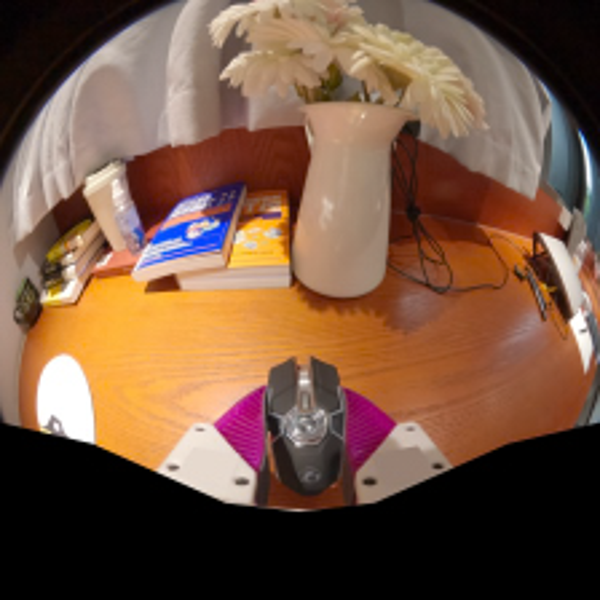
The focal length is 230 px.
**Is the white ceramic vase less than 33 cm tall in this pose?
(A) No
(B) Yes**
B

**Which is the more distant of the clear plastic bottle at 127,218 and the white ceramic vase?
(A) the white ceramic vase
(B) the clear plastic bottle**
B

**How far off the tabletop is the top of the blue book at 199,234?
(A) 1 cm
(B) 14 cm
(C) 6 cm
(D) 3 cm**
C

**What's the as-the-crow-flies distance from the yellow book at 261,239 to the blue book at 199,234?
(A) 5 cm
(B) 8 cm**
B

